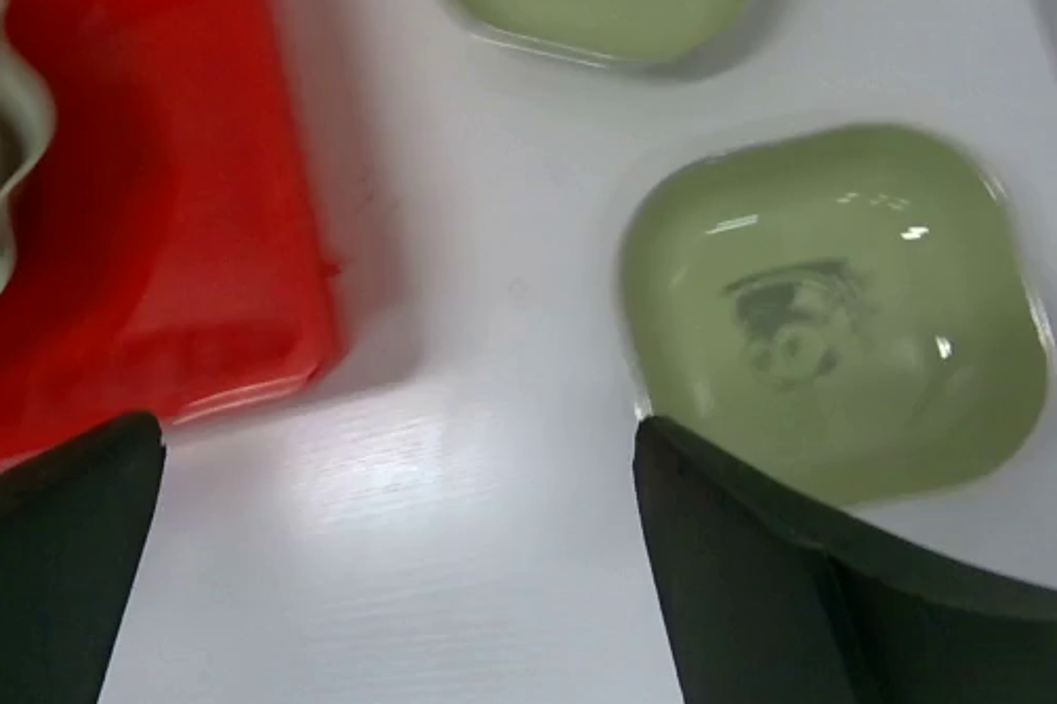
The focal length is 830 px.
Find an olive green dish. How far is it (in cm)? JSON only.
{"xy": [835, 320], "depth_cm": 33.9}
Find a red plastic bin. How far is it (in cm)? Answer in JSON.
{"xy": [167, 295], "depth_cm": 41.6}
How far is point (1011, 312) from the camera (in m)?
0.304
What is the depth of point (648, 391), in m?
0.349
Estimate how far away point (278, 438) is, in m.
0.396
